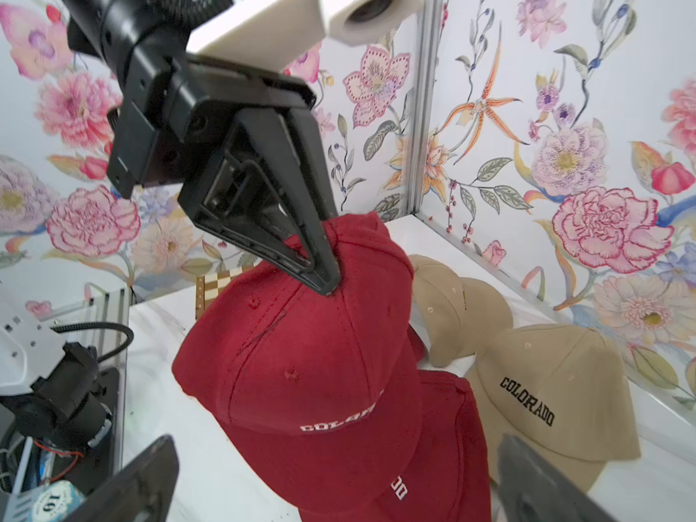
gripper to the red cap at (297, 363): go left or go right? Left, judging by the image.
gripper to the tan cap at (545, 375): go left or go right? Right, judging by the image.
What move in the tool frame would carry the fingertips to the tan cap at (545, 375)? Go 0.255m right, 0.197m down and 0.244m forward.
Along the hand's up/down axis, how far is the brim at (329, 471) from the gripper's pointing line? A correction of 0.129m down.
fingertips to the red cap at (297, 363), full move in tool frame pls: Go 0.021m left, 0.022m down and 0.063m forward.
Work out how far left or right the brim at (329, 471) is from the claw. For the brim at (329, 471): 0.006m left.
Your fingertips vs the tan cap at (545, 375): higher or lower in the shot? The fingertips are lower in the shot.
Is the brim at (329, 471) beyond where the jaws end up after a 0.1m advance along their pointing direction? no
